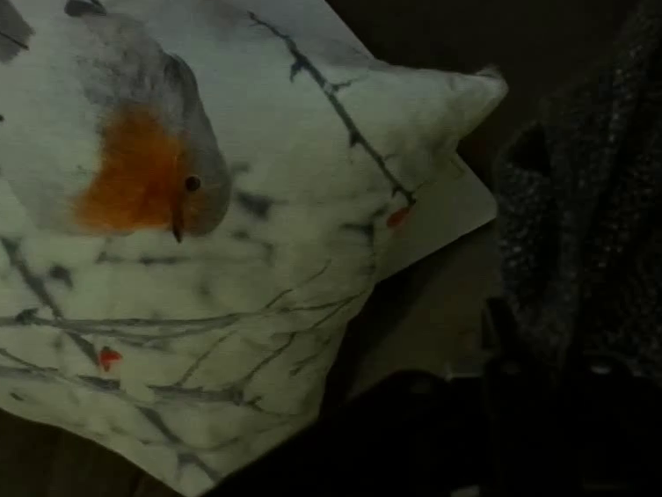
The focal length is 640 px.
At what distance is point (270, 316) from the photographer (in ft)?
1.517

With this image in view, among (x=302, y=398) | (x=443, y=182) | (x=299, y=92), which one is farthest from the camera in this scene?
(x=443, y=182)

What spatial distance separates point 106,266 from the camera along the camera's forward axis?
452 mm

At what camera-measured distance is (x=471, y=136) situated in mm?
577

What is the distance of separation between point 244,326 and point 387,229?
12.2 centimetres

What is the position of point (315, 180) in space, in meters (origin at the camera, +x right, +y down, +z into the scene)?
(-0.009, -0.043, 0.420)

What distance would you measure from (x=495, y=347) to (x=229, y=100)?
30.9 centimetres

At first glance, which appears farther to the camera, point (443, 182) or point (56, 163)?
point (443, 182)

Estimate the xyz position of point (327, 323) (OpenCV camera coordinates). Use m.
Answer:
(-0.002, 0.057, 0.491)

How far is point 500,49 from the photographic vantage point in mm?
535

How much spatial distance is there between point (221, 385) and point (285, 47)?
0.794 ft

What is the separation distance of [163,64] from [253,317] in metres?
0.175

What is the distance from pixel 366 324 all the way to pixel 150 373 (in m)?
0.220

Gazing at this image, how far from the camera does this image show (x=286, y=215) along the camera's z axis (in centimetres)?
42.4

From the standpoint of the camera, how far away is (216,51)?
0.422 m

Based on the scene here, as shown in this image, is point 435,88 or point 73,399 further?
point 73,399

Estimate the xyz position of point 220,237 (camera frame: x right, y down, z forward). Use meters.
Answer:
(-0.071, -0.007, 0.430)

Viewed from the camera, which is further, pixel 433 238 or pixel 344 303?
pixel 433 238

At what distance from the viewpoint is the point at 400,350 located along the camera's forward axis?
0.605 m

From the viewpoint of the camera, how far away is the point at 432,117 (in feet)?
1.370

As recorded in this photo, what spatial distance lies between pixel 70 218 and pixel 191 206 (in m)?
0.085

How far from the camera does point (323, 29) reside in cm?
53.2

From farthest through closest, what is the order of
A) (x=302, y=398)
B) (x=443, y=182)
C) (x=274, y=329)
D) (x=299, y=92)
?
1. (x=443, y=182)
2. (x=302, y=398)
3. (x=274, y=329)
4. (x=299, y=92)
